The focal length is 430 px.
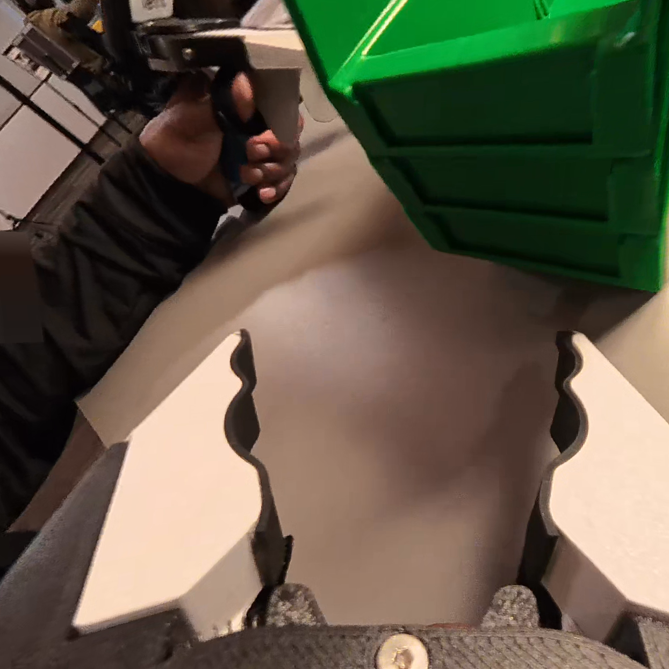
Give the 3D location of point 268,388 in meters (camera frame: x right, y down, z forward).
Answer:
(-0.034, 0.033, 0.256)

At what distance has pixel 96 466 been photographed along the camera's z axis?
0.283 feet

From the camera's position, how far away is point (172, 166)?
0.35 metres

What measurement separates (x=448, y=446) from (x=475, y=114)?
0.12m

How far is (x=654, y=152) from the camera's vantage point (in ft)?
0.28

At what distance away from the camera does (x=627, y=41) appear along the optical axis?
74 millimetres

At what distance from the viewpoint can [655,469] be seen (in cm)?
7.1

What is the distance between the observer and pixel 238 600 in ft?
0.23

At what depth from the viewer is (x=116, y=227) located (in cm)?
37.1

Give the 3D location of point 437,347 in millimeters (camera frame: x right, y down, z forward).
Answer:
(50, 7, 195)

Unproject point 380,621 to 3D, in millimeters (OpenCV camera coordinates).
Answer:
(18, 103, 147)

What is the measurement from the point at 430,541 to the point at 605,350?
9.6cm

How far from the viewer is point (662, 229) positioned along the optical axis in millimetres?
103

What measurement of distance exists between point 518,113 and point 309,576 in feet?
0.58

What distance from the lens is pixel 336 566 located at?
170 mm
